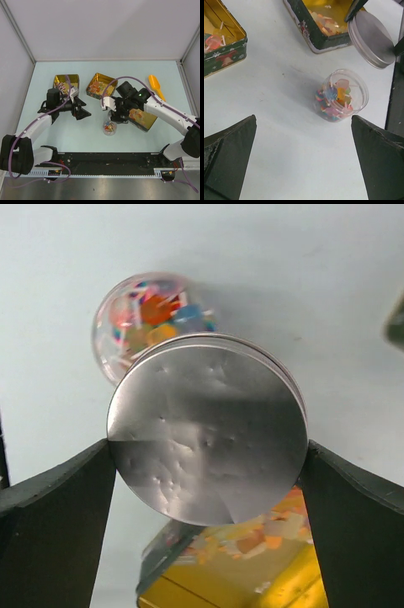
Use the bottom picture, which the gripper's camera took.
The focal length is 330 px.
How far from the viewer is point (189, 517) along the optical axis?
0.15 metres

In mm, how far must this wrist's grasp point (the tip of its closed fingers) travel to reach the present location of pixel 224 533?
175

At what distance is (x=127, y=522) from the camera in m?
0.32

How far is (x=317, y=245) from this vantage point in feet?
0.83

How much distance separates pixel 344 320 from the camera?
0.27m

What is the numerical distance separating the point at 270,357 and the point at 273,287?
0.15m

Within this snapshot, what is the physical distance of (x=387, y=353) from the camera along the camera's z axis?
11.05 inches

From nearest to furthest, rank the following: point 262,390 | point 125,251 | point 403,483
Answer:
1. point 262,390
2. point 125,251
3. point 403,483

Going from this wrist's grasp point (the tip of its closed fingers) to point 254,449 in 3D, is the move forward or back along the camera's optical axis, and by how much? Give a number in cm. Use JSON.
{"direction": "back", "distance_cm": 1.9}

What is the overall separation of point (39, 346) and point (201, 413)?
192mm

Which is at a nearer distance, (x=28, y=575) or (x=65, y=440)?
(x=28, y=575)

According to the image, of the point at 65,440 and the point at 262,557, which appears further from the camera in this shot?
the point at 262,557

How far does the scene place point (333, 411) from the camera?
294 millimetres

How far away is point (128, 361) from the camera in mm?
241

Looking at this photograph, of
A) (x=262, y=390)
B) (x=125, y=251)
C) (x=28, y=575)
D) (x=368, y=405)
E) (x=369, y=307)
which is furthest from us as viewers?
(x=368, y=405)

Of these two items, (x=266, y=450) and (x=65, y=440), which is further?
(x=65, y=440)

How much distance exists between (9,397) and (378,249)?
32.2 centimetres

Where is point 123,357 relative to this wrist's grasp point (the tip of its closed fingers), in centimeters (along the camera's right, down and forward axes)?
(-5.9, -5.1, 9.1)

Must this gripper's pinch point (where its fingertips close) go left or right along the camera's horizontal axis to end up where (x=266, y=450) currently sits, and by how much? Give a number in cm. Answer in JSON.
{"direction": "right", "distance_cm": 2.4}

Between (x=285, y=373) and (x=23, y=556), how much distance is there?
0.10 metres

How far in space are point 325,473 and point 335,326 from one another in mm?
194

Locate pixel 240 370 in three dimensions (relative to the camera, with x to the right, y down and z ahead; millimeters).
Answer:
(14, -13, 121)

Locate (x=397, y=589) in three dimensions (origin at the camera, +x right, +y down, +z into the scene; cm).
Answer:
(4.4, 4.1, 7.1)

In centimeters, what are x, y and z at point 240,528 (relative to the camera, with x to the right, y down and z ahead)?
(3.4, 10.9, 29.2)

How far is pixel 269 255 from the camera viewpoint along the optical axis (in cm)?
25.2

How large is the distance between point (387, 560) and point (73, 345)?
9.99 inches

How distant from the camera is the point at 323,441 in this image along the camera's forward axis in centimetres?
30.2
